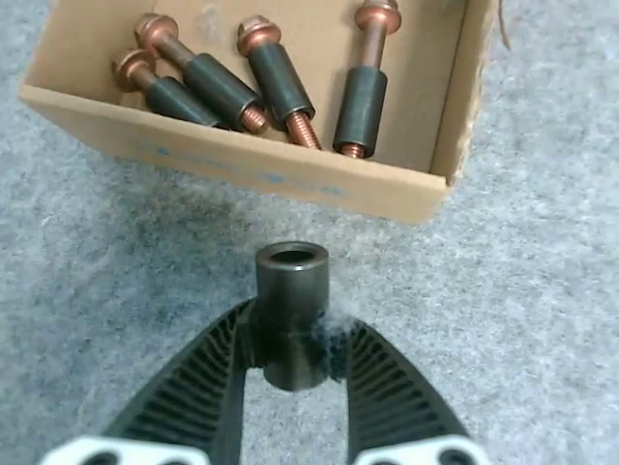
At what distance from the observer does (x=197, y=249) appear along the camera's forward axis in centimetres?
18.8

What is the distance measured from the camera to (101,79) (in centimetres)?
18.9

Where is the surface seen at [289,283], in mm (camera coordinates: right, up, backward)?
(-7, -11, -96)

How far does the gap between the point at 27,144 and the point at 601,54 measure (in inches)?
10.31

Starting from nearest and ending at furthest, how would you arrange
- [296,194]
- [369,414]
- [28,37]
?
[369,414] → [296,194] → [28,37]

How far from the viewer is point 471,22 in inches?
6.75

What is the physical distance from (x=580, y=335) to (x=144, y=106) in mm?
207

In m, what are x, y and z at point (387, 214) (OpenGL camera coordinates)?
(0.027, 0.007, -0.176)

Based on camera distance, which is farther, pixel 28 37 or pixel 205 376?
pixel 28 37

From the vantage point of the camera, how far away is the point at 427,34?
7.68 inches

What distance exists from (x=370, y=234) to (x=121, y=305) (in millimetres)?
110

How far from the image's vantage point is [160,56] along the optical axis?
0.197 m

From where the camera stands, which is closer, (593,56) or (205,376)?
(205,376)

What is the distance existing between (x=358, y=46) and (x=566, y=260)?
4.97 inches

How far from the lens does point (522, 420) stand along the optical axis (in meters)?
0.165

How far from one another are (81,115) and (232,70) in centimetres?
7.2

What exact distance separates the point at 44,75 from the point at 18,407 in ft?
0.438

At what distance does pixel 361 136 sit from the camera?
17.3cm

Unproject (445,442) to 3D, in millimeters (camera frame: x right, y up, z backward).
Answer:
(21, -36, -75)

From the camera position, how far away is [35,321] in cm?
18.6

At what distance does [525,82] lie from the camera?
19.1cm

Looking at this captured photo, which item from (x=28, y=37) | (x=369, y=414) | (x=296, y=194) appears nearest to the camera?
(x=369, y=414)
